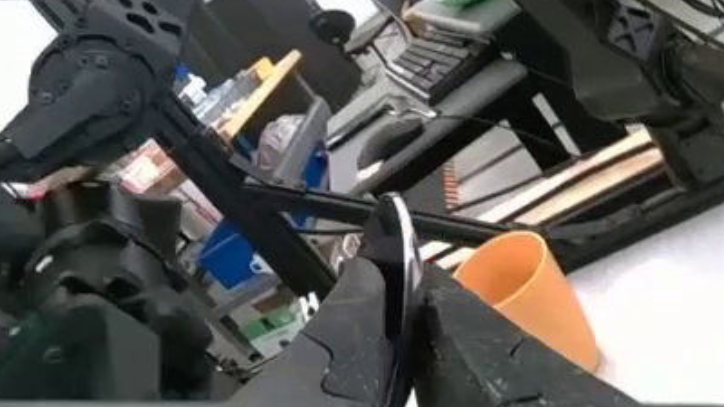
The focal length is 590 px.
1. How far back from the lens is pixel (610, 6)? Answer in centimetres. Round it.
44 centimetres
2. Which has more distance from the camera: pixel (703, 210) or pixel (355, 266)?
pixel (703, 210)
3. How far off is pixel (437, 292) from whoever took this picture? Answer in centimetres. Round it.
9 centimetres
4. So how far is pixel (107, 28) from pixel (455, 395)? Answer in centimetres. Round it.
25 centimetres
